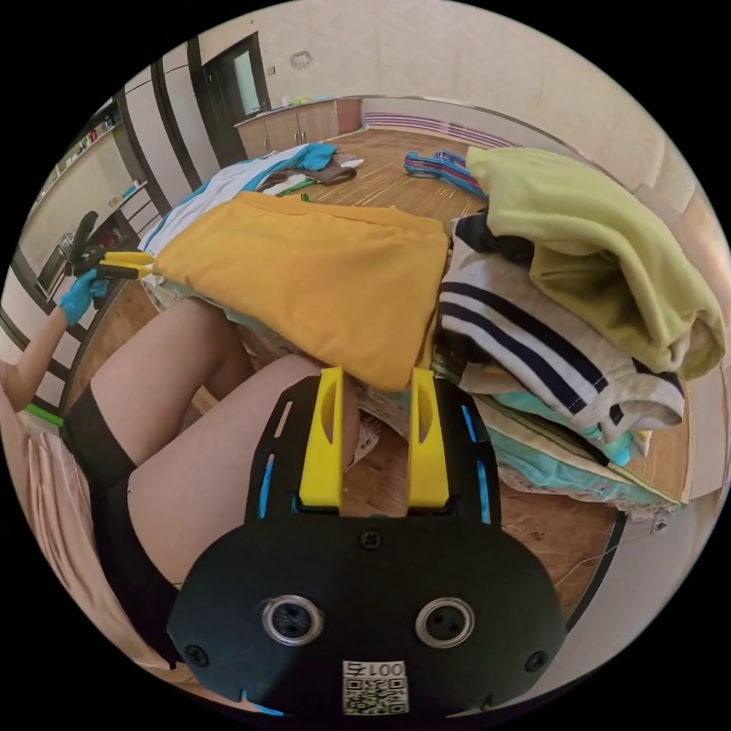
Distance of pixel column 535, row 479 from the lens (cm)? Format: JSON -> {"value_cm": 24.6}
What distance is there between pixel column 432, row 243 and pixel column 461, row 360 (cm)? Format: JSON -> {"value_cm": 22.0}
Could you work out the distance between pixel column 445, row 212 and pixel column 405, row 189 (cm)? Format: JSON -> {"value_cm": 15.7}
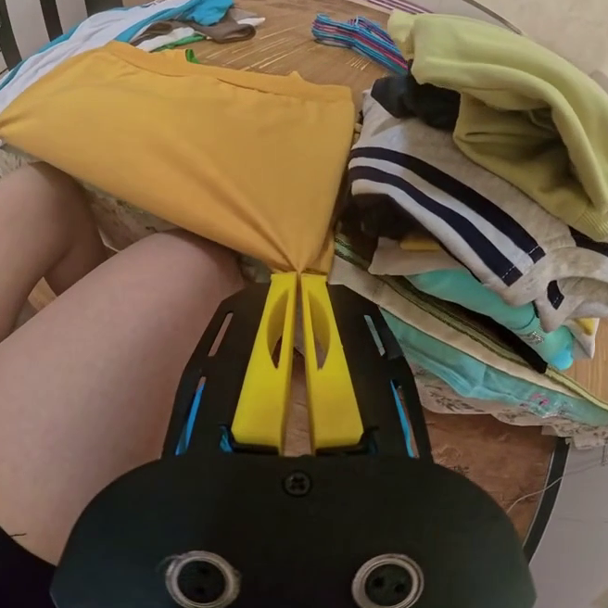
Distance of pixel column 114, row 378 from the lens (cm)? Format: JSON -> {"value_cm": 13.6}
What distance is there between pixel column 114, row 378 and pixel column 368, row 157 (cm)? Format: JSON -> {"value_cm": 24.6}
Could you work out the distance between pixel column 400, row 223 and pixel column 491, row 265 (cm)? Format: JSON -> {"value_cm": 7.2}
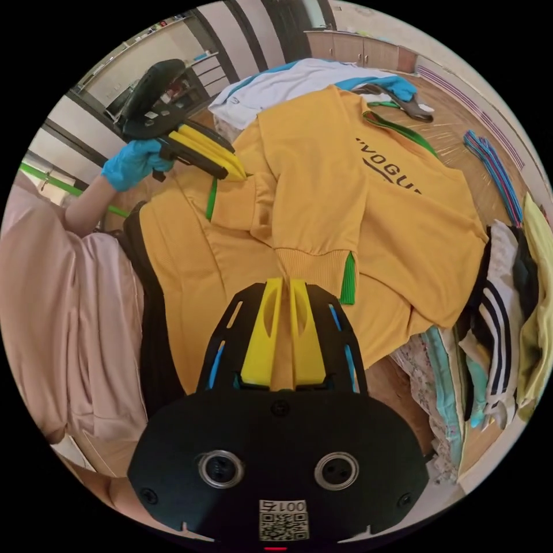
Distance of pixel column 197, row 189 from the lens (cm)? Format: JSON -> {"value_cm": 22.5}
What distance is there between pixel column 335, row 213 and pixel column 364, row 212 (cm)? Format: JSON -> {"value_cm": 5.0}
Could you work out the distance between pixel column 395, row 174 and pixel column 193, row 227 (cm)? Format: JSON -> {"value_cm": 36.4}
